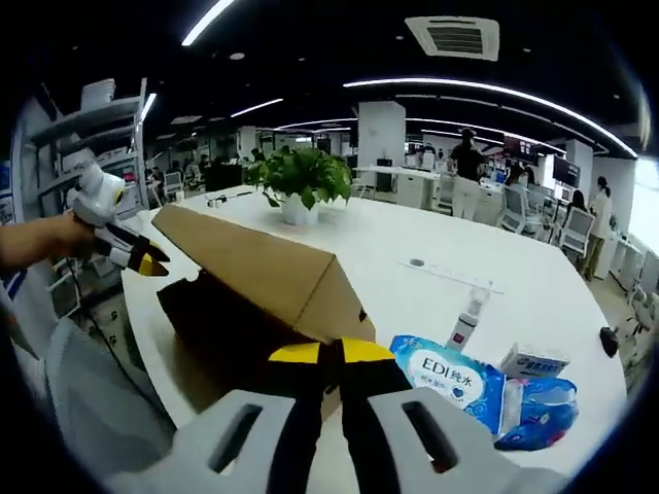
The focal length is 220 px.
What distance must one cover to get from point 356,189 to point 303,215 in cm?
254.3

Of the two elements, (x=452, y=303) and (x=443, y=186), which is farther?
(x=443, y=186)

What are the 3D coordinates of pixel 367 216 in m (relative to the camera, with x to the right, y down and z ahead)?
(0.153, -0.112, 0.905)

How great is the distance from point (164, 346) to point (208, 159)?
6.463m

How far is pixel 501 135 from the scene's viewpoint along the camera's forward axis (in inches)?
158.96

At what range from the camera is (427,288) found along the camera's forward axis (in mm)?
436

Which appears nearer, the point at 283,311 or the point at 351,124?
the point at 283,311

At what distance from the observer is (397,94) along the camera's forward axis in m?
4.253

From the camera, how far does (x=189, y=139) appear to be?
470.6 cm

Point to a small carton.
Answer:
(533, 360)

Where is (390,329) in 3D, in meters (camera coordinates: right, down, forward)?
(0.099, 0.144, 0.332)

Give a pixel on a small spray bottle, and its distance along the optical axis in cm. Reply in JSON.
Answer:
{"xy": [470, 316], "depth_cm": 22.4}

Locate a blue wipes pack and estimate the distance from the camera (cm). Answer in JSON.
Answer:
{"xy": [450, 373], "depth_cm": 20.0}

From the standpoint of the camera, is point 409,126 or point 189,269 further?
point 409,126

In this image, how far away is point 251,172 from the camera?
2.232ft

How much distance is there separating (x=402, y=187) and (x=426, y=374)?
3.171 metres

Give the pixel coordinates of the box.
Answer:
(257, 309)

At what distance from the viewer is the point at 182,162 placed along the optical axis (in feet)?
15.588

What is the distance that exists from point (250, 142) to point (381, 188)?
4.037 m

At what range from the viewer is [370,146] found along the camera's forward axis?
5241 millimetres

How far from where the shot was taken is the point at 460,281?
1.478 ft
